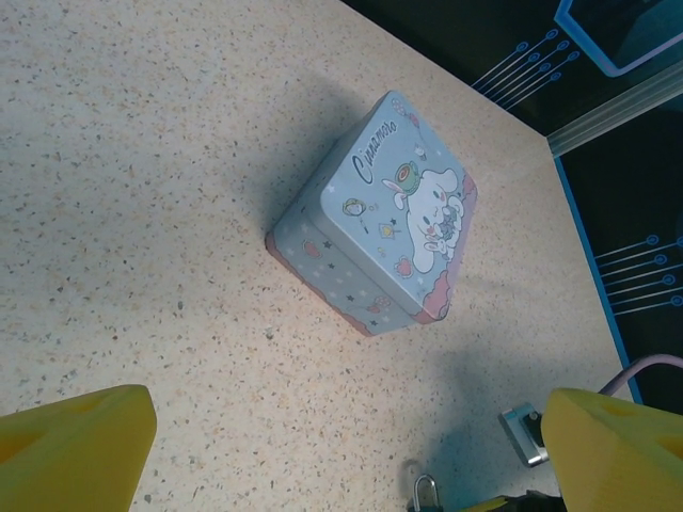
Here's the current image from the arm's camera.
how far is the hand from the cartoon tin seen at (379, 208) at the finger tips
Give it in centimetres. Number only.
21.5
